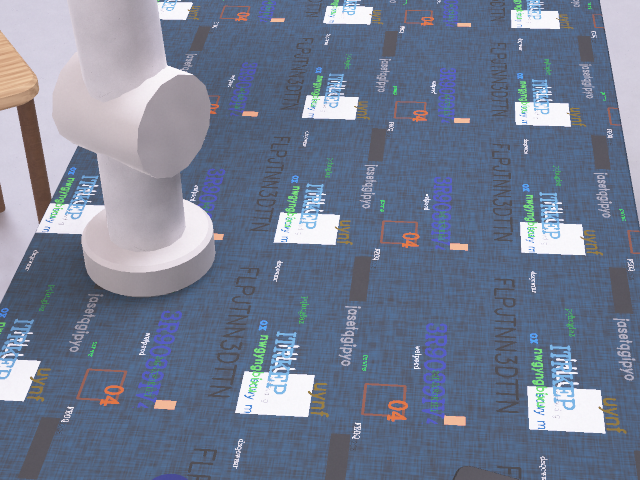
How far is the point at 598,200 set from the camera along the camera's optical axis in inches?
48.36

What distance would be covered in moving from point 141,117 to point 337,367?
260 mm

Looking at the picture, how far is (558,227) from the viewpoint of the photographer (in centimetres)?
119.3

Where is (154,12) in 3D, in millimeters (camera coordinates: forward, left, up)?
(1005, 132, 182)

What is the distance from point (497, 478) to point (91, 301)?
0.41 meters

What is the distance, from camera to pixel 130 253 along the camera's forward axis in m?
1.12

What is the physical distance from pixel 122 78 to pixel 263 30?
553 millimetres

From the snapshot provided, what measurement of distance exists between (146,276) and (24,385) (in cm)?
14.5

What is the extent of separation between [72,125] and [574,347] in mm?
461

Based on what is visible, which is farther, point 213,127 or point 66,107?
point 213,127

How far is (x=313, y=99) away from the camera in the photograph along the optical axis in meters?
1.40

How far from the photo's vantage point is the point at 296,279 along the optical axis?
1138mm

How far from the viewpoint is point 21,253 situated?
2.35m

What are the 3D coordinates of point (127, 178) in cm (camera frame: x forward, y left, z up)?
(107.3, 16.4, 5.2)

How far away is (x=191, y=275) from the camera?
44.26 inches

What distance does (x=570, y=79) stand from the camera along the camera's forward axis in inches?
56.15

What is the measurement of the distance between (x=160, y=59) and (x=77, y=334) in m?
0.25

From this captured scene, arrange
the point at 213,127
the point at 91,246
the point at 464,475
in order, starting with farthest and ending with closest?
the point at 213,127
the point at 91,246
the point at 464,475

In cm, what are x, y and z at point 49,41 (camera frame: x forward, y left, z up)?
(305.4, 65.7, 48.2)

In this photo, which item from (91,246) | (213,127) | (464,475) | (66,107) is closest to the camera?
(464,475)

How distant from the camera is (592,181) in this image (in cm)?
125.6

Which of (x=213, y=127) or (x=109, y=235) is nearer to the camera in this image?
(x=109, y=235)

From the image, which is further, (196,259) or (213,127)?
(213,127)
